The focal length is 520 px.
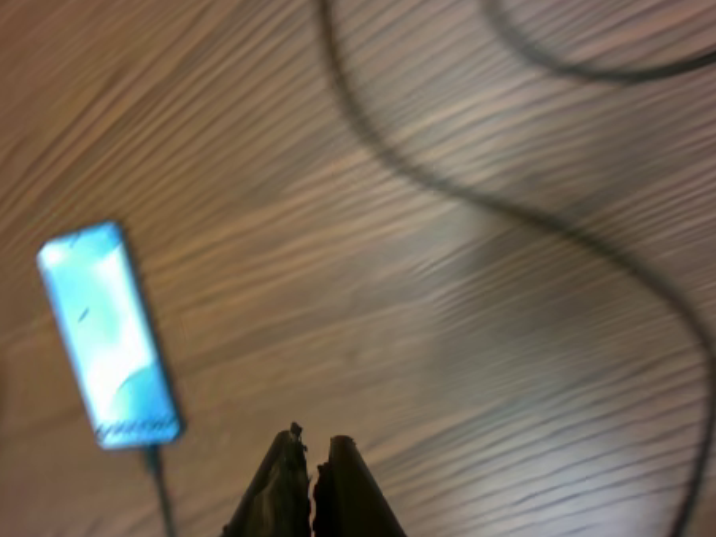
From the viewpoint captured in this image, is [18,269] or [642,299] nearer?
[642,299]

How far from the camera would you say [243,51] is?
0.300m

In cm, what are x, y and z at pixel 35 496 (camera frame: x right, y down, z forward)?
(-27.2, 19.2, 41.4)

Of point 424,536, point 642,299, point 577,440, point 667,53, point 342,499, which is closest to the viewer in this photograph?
point 342,499

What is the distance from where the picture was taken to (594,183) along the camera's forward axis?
268 millimetres

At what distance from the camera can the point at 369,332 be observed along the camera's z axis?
31.3 cm

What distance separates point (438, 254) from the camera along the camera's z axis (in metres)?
0.294

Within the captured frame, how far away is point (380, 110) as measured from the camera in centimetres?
28.7

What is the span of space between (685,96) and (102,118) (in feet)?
1.099

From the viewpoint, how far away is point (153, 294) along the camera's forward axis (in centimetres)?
34.7

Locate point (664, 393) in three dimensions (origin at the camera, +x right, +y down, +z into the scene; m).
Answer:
(0.160, 0.065, 0.278)

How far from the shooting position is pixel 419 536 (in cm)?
33.0

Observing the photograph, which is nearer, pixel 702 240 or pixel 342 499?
pixel 342 499

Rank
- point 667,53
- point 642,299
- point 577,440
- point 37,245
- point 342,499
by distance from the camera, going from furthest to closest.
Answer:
point 37,245 → point 577,440 → point 642,299 → point 667,53 → point 342,499

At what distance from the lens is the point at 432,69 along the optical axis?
0.277 meters

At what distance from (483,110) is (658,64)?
81 millimetres

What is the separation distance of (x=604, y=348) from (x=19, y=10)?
42.4 centimetres

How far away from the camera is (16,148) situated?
35.4 cm

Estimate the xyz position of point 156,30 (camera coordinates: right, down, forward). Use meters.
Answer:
(-0.125, -0.148, 0.312)

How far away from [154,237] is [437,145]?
0.193m

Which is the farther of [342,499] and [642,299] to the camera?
[642,299]

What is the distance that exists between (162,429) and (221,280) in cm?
11.9

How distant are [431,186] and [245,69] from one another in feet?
0.428
